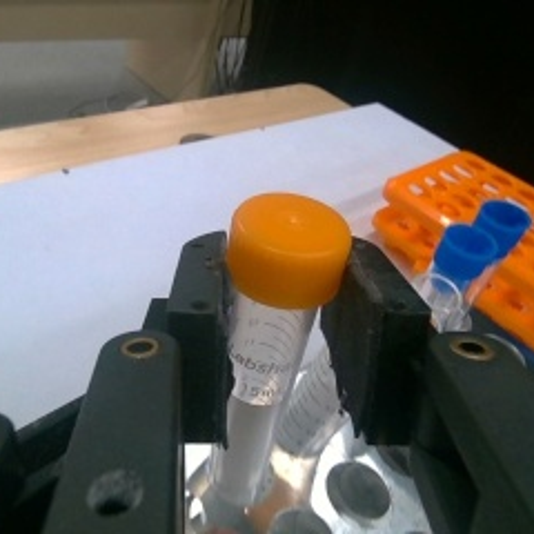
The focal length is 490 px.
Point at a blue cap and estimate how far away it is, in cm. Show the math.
Location: (503, 219)
Edge pixels: (481, 205), (517, 241)
Size in pixels = √((517 − 481)² + (241 − 205)²) = 51 px
Physical size ≈ 1.6 cm
Distance = focal length × physical size / size in pixels = 490 × 1.6 / 51 = 15.4 cm
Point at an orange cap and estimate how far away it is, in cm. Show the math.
Location: (290, 234)
Edge pixels: (230, 237), (343, 265)
Size in pixels = √((343 − 230)² + (265 − 237)²) = 116 px
Physical size ≈ 2.3 cm
Distance = focal length × physical size / size in pixels = 490 × 2.3 / 116 = 9.7 cm
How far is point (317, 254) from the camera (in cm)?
9.1
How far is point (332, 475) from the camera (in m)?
0.134
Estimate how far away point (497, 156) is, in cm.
107.0
